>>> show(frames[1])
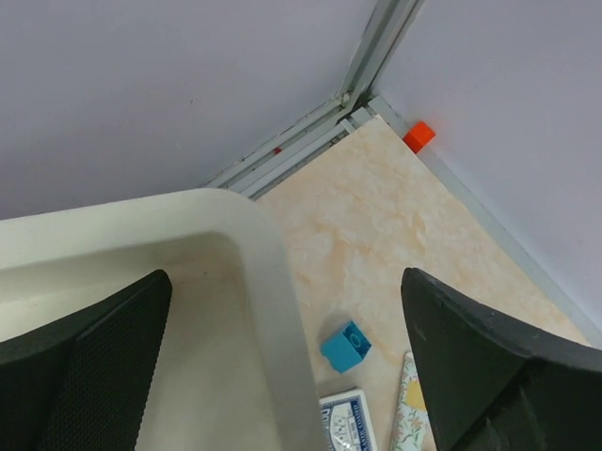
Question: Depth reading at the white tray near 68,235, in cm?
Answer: 11.8 cm

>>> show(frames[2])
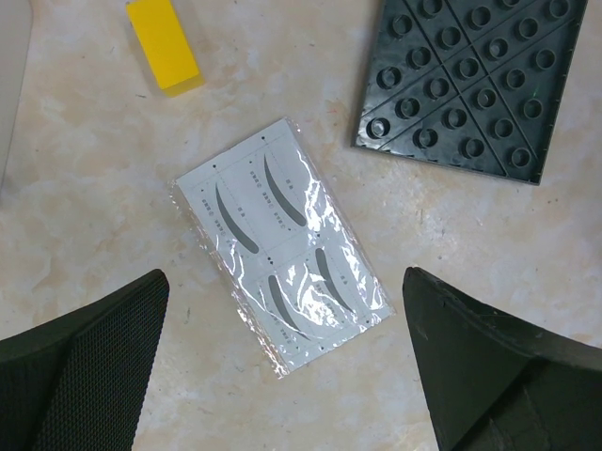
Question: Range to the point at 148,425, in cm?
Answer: 27.6 cm

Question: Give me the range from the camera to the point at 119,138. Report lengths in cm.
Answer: 25.3 cm

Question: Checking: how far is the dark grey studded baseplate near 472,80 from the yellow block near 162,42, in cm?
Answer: 19.5 cm

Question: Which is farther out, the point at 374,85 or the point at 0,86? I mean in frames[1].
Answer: the point at 374,85

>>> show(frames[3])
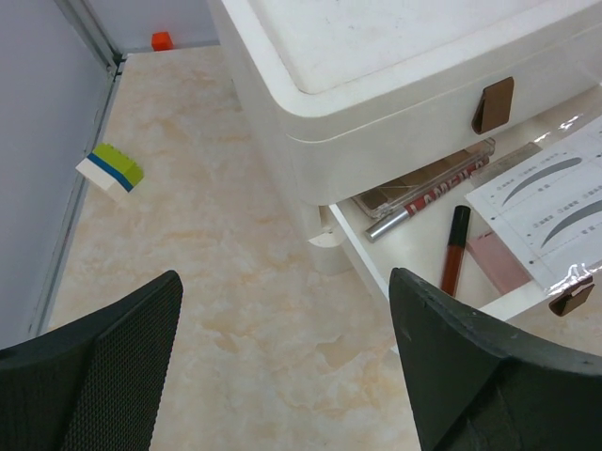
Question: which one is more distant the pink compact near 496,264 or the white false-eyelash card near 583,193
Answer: the pink compact

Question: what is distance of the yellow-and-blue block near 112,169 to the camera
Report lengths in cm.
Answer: 49.5 cm

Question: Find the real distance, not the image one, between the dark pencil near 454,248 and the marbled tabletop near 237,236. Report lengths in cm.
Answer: 24.1 cm

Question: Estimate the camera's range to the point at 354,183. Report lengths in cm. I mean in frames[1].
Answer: 45.6 cm

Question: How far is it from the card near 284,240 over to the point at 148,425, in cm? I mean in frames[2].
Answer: 16.0 cm

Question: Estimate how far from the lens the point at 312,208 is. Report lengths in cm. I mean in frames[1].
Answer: 43.8 cm

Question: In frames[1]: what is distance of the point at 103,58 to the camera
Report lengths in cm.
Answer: 21.8 cm

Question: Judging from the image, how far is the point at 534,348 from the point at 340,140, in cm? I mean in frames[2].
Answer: 20.7 cm

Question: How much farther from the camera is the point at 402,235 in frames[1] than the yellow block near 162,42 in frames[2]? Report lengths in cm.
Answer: 22.2 cm

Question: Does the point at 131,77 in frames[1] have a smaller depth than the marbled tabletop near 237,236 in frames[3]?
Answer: yes

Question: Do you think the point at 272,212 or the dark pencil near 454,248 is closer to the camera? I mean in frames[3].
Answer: the dark pencil near 454,248

